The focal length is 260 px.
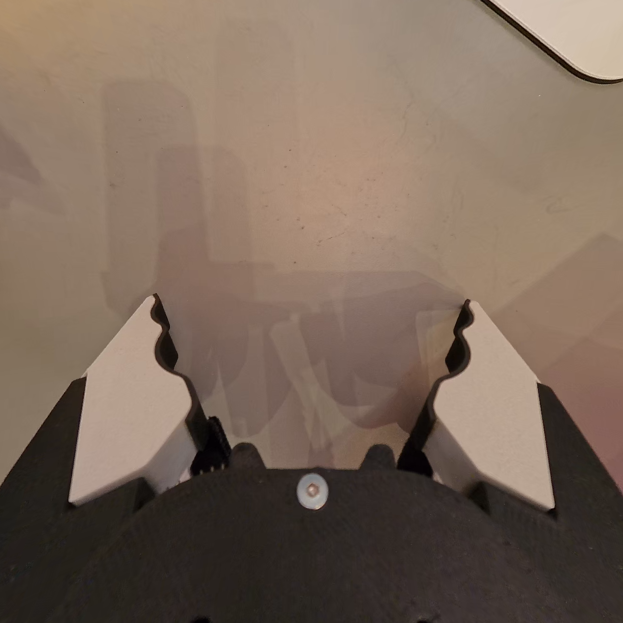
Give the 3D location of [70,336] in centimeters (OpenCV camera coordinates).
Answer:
(-12.5, 1.3, 13.6)

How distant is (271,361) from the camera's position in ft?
0.443

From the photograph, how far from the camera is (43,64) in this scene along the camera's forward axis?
162 mm

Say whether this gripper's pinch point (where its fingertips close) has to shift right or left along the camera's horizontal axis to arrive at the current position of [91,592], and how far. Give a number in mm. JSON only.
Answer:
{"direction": "left", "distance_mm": 32}

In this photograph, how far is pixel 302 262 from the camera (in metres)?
0.144

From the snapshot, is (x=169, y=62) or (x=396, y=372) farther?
(x=169, y=62)

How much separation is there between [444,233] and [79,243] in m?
0.203

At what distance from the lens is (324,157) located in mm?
154

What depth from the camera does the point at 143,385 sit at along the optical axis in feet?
0.246

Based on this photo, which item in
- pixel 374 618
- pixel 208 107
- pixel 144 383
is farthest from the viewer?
pixel 208 107

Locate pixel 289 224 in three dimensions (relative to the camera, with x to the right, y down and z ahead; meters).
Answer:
(-0.013, -0.049, 0.147)

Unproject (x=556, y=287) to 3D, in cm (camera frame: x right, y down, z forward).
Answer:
(13.3, -1.3, 14.2)

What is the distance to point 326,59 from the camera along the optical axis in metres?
0.165

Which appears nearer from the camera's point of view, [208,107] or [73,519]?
[73,519]

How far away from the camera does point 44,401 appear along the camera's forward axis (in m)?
0.130

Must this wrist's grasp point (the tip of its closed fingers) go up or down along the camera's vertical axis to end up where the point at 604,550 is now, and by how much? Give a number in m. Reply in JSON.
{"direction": "down", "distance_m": 0.057}

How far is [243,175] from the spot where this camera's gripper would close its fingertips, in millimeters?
76

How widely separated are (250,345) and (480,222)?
0.476 feet

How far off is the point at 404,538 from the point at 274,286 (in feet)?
0.381

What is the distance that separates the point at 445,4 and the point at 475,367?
0.791 feet

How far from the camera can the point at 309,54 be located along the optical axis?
0.166 meters

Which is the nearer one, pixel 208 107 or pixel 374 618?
pixel 374 618

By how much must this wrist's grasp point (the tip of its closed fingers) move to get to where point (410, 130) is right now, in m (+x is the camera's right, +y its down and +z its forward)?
(0.059, -0.095, 0.005)

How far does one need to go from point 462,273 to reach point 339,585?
0.144m

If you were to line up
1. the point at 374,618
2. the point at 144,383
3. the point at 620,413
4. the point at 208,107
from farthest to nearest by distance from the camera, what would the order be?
1. the point at 208,107
2. the point at 620,413
3. the point at 144,383
4. the point at 374,618

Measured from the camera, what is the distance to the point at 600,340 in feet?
0.450

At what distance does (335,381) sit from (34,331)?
0.158 meters
